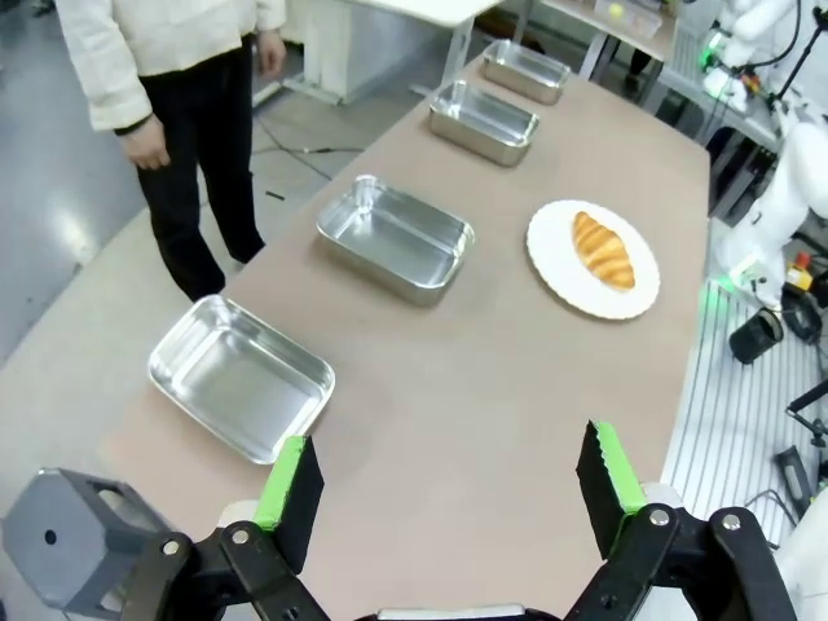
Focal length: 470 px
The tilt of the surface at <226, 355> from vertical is 85 deg.
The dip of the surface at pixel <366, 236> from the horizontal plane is 4 deg.
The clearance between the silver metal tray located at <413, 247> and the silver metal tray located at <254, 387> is 13 cm.
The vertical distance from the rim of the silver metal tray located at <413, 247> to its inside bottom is 5 cm.
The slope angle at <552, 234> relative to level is 8 deg.
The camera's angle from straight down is 33 deg.
